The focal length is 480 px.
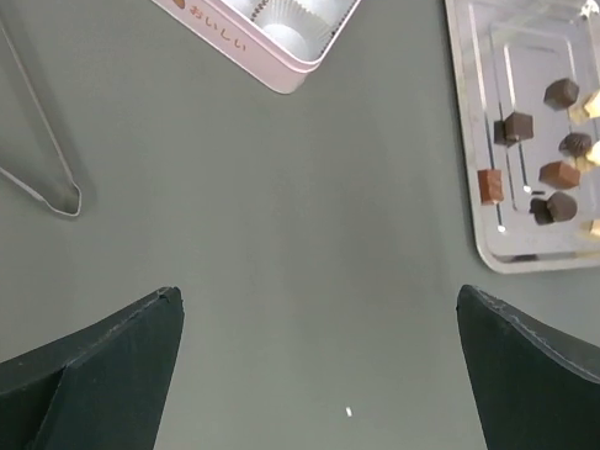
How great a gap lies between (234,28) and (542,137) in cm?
37.4

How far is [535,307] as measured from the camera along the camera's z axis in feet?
1.647

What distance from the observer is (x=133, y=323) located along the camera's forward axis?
0.112m

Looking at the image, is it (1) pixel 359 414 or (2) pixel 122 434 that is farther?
(1) pixel 359 414

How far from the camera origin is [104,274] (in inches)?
13.87

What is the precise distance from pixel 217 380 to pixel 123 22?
291 millimetres

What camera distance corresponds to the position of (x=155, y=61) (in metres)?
0.392

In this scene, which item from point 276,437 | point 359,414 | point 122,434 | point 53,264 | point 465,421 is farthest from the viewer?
point 465,421

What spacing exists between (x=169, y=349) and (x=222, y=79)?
0.317 meters

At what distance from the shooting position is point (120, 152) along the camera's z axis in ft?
1.215

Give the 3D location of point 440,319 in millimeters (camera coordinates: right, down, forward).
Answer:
(134, 91, 454)

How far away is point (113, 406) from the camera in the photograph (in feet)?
0.332

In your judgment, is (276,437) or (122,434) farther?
(276,437)

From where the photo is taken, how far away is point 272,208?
40.9 centimetres

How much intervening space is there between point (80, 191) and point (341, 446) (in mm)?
290

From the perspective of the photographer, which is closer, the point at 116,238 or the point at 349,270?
the point at 116,238

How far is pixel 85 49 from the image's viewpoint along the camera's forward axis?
1.224ft

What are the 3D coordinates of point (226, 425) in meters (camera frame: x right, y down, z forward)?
(-0.057, 0.154, 0.366)

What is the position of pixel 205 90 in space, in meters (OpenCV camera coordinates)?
(-0.078, -0.111, 0.403)

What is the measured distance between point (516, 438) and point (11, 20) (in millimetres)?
412

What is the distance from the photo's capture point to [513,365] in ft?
0.338

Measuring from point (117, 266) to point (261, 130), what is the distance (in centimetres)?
16.3

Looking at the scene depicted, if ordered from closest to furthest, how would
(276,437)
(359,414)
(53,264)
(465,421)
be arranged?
(53,264) < (276,437) < (359,414) < (465,421)
